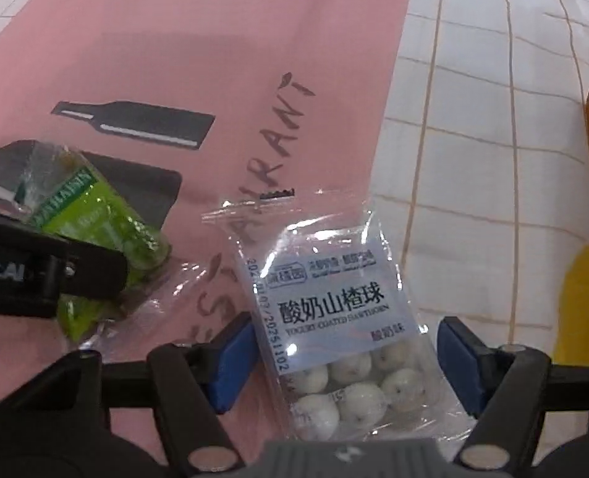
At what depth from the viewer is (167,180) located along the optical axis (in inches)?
8.24

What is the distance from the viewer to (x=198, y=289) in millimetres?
184

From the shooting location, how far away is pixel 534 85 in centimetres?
23.8

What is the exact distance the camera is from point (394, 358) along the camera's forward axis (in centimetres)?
13.6

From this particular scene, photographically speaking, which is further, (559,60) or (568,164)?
(559,60)

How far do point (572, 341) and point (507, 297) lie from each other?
0.118 ft

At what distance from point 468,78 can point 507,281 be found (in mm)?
125

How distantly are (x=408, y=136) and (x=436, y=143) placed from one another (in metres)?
0.014

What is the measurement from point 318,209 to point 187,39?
6.27 inches

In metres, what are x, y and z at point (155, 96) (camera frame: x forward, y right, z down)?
(0.235, -0.077, -0.076)

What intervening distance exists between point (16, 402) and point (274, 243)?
10.3cm

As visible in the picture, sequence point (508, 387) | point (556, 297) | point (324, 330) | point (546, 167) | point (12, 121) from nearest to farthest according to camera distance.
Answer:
point (508, 387)
point (324, 330)
point (556, 297)
point (546, 167)
point (12, 121)

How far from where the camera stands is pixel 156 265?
7.09 inches

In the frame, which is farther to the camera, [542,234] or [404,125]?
[404,125]

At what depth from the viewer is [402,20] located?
0.262 meters

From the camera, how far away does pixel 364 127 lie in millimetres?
222

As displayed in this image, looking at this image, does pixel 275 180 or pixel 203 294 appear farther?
pixel 275 180

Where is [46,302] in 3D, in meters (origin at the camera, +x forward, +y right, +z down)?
(0.103, -0.062, 0.016)

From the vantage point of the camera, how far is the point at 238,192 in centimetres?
20.5

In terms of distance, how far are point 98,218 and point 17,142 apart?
0.376ft

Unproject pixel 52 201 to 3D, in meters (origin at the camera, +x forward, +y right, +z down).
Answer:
(0.155, -0.090, -0.013)

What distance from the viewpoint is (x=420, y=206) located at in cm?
20.1

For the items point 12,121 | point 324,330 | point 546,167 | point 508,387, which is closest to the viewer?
point 508,387
